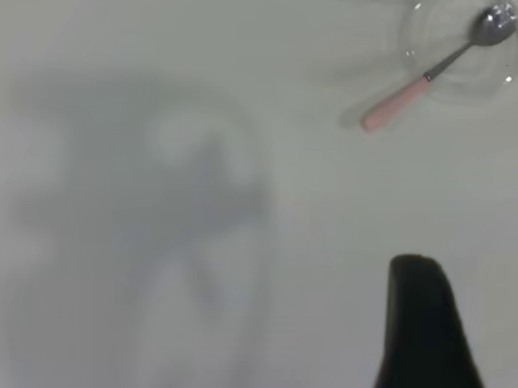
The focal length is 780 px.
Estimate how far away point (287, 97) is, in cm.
55.1
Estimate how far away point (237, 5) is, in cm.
54.6
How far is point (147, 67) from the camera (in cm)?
53.8
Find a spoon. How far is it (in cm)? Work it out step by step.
Position in the image: (495, 26)
Endpoints: (362, 124), (515, 9)
Span in the image = sqrt((515 - 362)**2 + (124 - 9)**2) = 191 px
True span ~ 14.1 cm
Distance from the camera = focal length * true span / span in the image = 780 * 14.1 / 191 = 57.6 cm
